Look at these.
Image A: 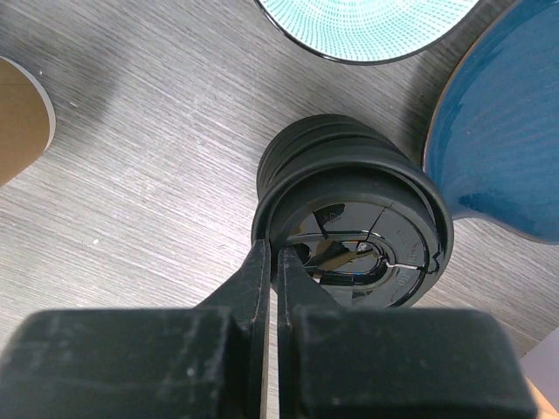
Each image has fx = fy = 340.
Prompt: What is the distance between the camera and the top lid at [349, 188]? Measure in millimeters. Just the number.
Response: 124

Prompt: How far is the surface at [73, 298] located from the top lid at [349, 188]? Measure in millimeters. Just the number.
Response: 232

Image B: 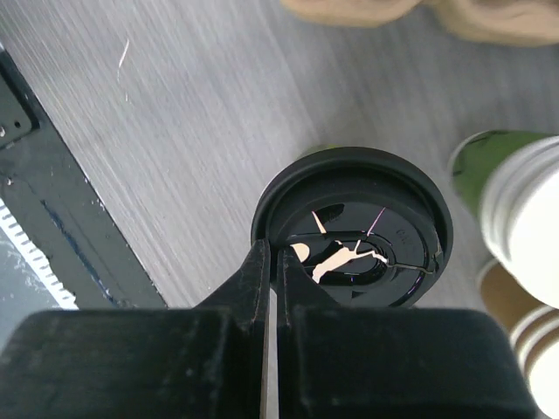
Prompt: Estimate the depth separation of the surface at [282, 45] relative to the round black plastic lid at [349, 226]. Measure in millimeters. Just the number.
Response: 145

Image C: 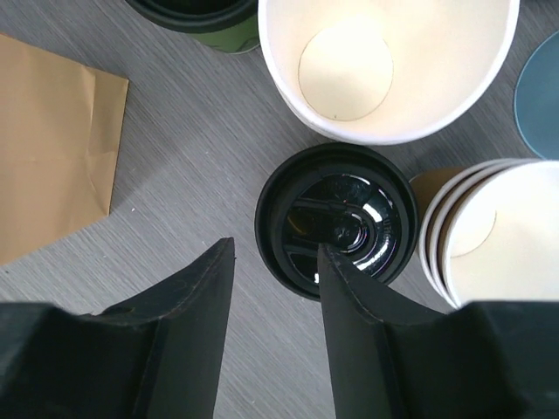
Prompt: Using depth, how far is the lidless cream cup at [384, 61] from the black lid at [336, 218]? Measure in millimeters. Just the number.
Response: 118

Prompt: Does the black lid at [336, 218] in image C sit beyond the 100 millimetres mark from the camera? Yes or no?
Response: Yes.

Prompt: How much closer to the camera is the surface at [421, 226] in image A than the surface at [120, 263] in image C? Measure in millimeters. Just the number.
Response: 164

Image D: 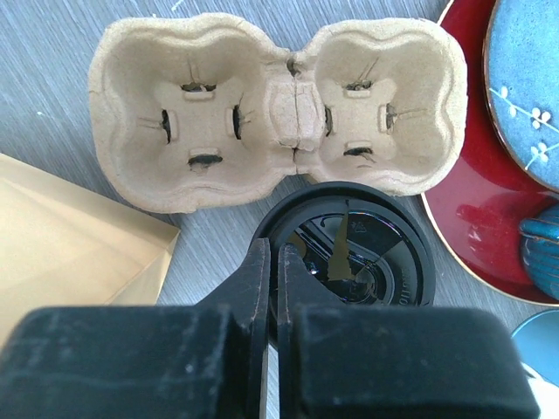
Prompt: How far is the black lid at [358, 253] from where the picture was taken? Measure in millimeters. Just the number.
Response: 155

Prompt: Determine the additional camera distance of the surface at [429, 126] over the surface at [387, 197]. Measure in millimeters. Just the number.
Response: 59

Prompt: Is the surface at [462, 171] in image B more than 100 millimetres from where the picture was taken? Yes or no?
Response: Yes.

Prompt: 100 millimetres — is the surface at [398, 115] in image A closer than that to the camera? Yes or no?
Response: No.

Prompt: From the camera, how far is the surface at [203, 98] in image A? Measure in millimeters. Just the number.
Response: 201

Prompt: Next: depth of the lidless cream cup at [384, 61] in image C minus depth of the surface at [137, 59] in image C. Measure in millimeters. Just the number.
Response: -38

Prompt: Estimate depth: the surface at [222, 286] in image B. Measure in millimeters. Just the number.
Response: 93

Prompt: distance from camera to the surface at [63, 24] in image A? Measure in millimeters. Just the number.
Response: 180

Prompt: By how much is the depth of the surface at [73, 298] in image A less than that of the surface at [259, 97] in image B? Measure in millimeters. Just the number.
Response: 43

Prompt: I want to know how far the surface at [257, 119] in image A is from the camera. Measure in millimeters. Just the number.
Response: 208

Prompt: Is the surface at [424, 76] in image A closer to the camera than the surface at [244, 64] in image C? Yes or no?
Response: Yes.

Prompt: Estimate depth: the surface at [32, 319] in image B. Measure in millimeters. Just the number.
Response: 34

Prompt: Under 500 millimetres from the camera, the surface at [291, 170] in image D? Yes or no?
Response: Yes.

